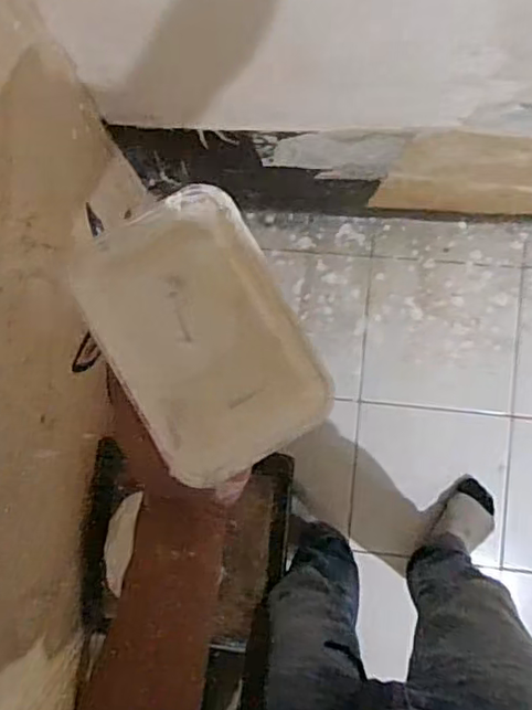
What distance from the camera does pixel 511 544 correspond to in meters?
1.342

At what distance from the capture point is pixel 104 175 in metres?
0.895

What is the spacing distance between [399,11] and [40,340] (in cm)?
48.3

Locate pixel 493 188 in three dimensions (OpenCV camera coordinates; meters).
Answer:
(0.357, -0.265, 1.075)

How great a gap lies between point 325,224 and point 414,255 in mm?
186

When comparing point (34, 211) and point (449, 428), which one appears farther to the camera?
point (449, 428)

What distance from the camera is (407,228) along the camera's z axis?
1338 mm

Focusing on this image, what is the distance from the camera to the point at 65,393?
2.524 ft

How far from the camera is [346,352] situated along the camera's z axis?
1.323m

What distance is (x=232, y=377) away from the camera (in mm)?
452

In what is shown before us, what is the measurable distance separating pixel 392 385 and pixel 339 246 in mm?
294

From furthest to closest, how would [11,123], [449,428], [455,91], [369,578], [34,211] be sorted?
[449,428] → [369,578] → [455,91] → [34,211] → [11,123]

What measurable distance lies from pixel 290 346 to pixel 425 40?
412 millimetres

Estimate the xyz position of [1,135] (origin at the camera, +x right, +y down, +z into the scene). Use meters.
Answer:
(-0.234, -0.195, 0.556)

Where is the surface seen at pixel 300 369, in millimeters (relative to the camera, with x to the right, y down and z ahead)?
(22, 9, 437)

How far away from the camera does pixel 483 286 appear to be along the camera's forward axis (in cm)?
132.4

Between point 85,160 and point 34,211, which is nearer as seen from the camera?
point 34,211

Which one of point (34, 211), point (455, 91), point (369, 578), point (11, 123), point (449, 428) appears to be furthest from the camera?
point (449, 428)

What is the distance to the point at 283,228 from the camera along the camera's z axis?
1.336 metres

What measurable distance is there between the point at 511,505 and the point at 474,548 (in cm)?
11.1

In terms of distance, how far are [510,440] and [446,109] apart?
29.11 inches

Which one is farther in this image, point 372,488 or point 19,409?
point 372,488

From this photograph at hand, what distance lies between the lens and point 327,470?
1.328m
